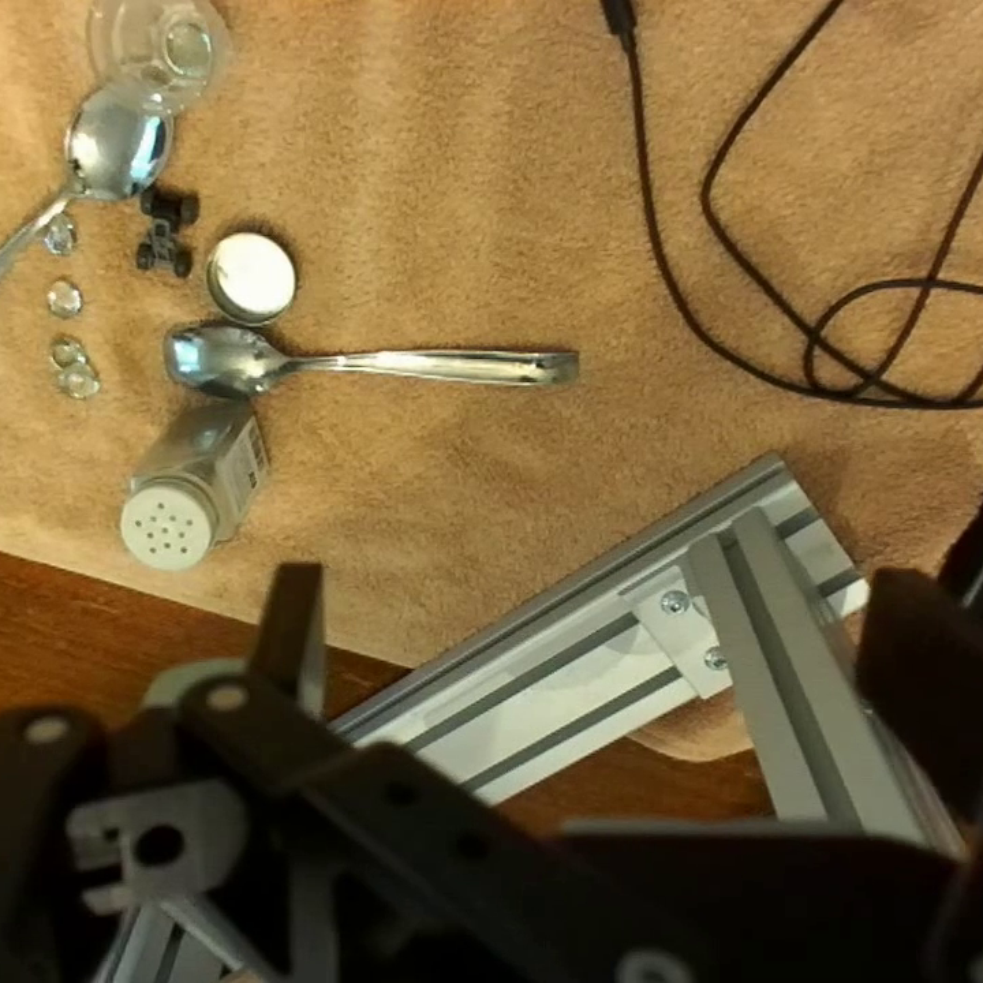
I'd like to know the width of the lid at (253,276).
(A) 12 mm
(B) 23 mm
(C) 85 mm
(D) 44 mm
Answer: D
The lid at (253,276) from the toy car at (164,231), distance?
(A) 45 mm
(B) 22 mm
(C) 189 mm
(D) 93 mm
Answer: A
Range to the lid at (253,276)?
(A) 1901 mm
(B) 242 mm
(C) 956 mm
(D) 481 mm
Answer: D
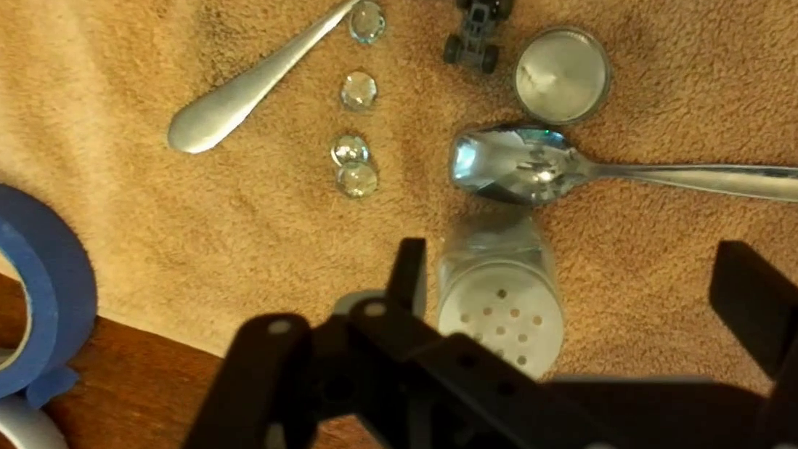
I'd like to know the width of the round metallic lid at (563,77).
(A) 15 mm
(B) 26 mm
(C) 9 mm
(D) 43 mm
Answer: D
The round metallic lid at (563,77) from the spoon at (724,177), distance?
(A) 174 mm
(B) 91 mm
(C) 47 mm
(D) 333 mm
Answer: B
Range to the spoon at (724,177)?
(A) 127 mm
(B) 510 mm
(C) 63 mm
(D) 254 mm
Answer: D
